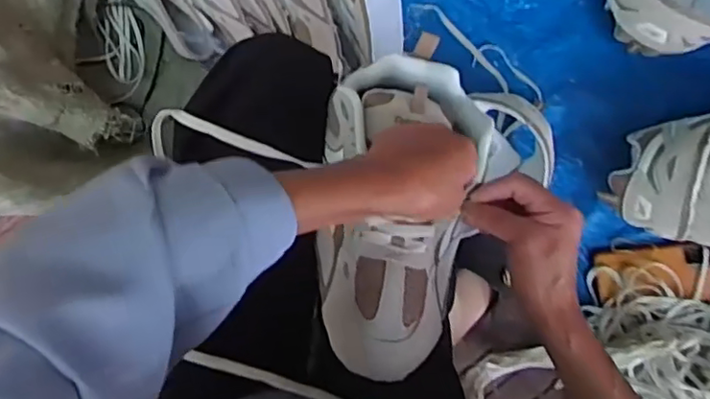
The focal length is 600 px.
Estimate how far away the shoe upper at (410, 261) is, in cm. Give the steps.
Opposite edges: (426, 60), (356, 374)
True size ≈ 25.1 cm
Apparent size = √((426 - 356)² + (374 - 60)²) = 322 px
Depth = focal length × true size / apparent size = 600 × 25.1 / 322 = 46.8 cm
